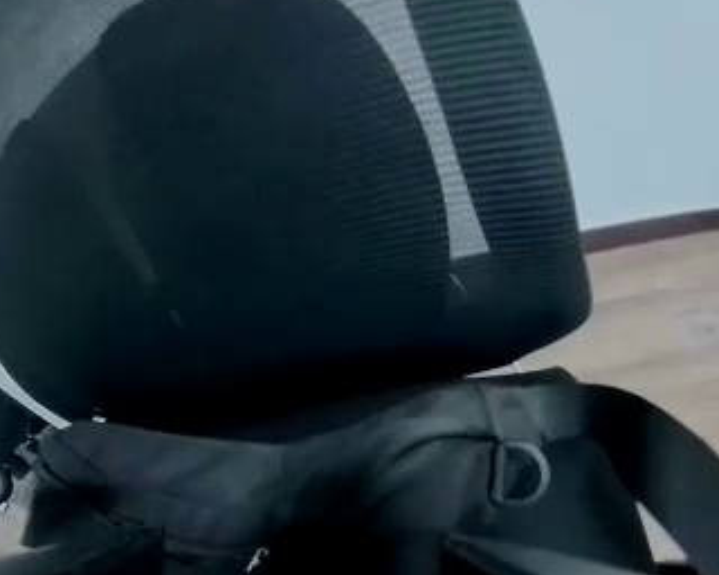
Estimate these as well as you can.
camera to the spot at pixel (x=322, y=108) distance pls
0.141 m
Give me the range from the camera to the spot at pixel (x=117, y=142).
0.142 m
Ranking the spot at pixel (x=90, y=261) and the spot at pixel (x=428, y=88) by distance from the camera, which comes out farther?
the spot at pixel (x=90, y=261)
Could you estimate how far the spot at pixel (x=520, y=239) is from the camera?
0.165 m
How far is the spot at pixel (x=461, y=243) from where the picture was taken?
0.169 m
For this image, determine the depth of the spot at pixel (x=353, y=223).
0.165 m
